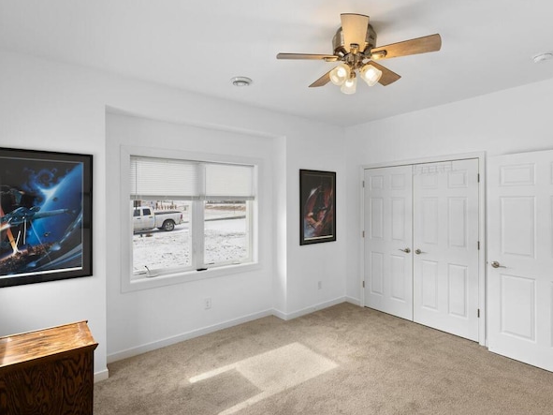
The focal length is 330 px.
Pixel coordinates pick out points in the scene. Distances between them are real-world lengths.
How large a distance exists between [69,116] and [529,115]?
13.3ft

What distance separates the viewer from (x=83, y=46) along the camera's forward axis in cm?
237

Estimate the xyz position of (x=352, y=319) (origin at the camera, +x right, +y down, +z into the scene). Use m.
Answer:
(0.96, 1.42, 4.11)

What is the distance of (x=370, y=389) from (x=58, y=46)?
136 inches

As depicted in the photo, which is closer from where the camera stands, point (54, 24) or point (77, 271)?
point (54, 24)

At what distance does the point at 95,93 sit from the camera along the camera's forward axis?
2775mm

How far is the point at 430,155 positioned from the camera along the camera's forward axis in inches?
152

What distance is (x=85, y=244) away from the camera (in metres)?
2.70

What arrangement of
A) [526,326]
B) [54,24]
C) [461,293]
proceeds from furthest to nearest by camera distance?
1. [461,293]
2. [526,326]
3. [54,24]

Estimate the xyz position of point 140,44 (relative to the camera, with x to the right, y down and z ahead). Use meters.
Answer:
(-0.95, -1.14, 2.34)

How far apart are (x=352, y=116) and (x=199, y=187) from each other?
2.12 m

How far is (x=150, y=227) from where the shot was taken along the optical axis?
11.3ft

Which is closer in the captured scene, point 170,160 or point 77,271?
point 77,271

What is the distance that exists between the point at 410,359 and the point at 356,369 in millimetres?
591

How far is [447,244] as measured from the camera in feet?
12.2

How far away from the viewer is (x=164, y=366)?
2.98m

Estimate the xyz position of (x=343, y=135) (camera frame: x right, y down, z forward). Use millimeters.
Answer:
(991, -1056, 4840)

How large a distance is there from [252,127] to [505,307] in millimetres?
3200

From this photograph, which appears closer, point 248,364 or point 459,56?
point 459,56

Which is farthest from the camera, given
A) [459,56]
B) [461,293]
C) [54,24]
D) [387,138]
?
[387,138]

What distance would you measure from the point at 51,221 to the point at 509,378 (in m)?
3.93

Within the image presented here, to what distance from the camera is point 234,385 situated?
2.67 m

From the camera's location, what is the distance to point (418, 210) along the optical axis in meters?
3.98
